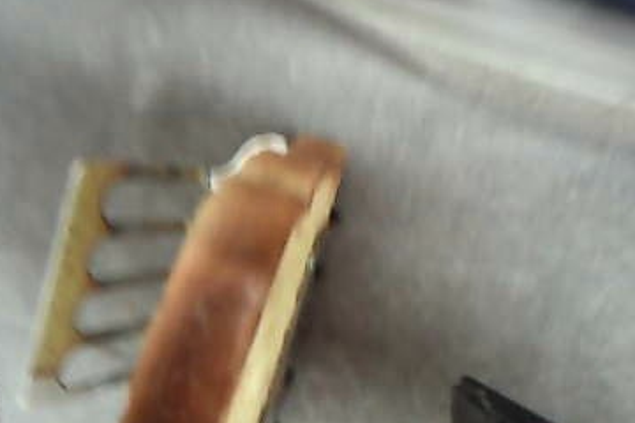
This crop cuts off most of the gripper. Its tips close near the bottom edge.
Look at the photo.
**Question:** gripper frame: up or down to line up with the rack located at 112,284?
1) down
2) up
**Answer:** 1

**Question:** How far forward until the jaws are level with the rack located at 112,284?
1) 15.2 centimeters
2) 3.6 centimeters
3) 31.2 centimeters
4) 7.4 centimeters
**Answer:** 1

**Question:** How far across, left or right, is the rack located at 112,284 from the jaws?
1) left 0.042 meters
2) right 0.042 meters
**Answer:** 1

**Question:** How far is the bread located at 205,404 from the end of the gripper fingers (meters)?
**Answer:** 0.005 meters

